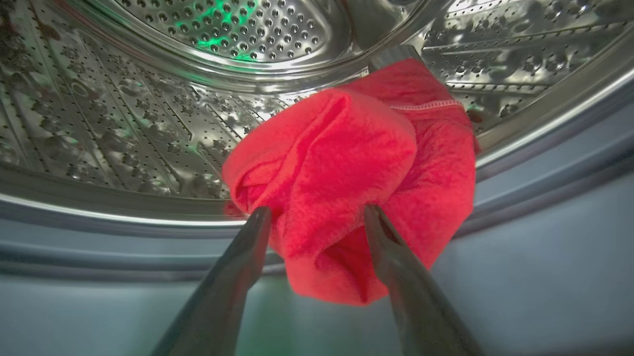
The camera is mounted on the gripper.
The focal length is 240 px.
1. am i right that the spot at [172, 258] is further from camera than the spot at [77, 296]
yes
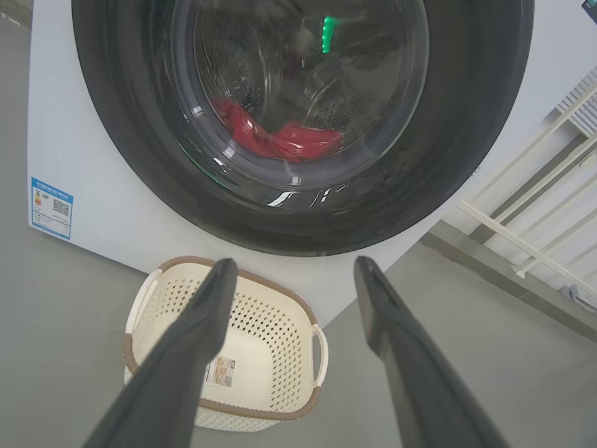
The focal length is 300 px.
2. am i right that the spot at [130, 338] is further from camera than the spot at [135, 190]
no
